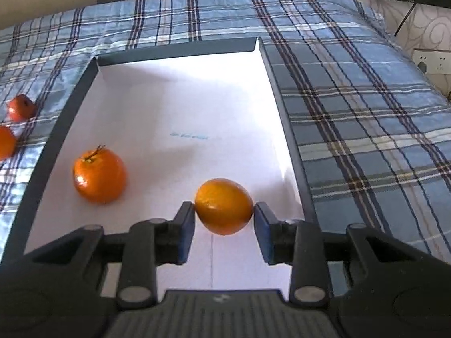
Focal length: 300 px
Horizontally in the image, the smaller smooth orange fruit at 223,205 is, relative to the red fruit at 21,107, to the right.
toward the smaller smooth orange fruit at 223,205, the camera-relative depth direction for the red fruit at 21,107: closer
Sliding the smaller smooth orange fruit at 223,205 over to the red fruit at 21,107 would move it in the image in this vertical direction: up.
